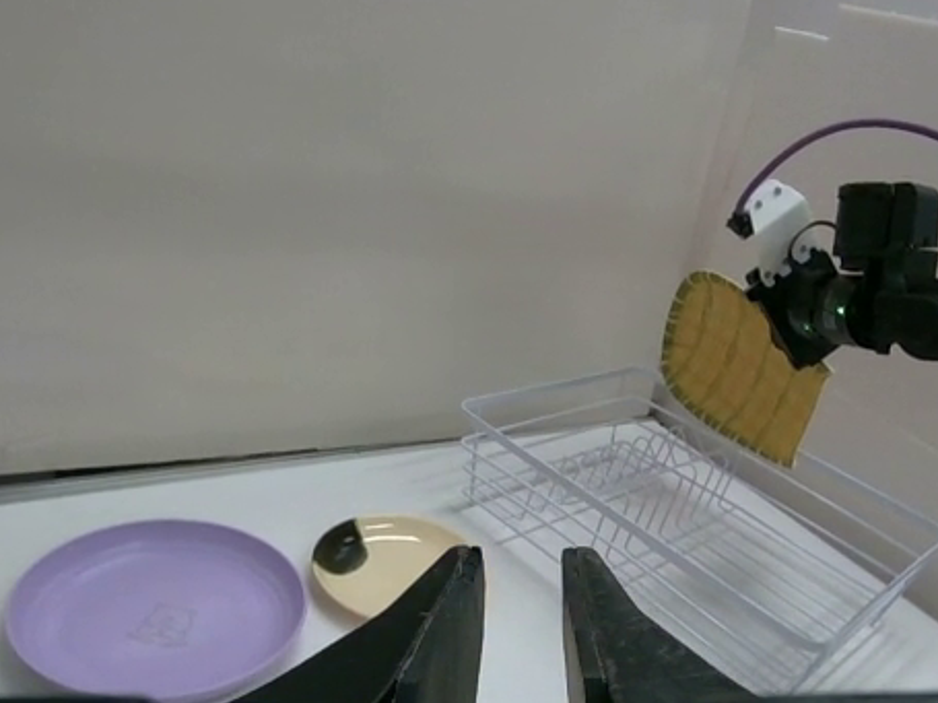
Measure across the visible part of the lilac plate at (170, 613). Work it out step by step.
Real size ≈ 19.3 cm
Opposite edges: (18, 587), (297, 632)
Apparent size = √((297 - 18)² + (632 - 587)²) = 283 px
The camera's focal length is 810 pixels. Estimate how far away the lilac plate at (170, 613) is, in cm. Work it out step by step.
Depth = focal length · real size / apparent size = 810 · 19.3 / 283 = 55.2 cm
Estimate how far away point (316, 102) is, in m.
0.702
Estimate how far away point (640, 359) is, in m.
1.132
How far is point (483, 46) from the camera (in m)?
0.767
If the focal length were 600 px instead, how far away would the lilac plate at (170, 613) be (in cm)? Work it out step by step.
Depth = focal length · real size / apparent size = 600 · 19.3 / 283 = 40.9 cm
